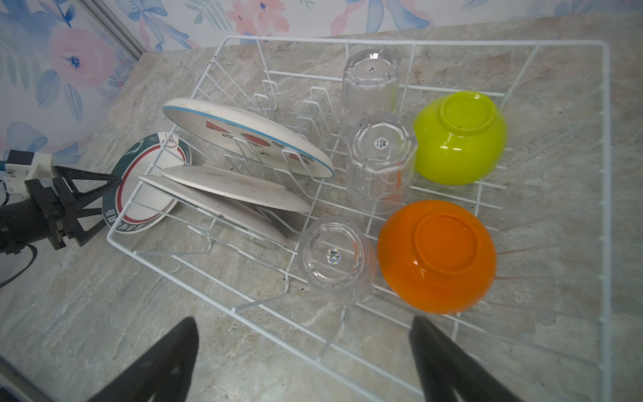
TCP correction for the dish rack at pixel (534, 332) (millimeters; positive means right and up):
+239, -128
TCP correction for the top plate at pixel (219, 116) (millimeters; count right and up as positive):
-65, +63
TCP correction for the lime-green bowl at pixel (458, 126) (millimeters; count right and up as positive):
+169, +46
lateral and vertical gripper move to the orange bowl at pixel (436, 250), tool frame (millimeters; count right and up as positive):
+125, -44
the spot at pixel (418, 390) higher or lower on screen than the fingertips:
lower
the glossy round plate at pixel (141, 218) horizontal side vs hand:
left
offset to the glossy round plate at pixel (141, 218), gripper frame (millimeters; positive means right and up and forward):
-293, -125, +299
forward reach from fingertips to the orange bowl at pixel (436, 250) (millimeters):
104
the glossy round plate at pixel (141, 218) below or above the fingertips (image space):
above
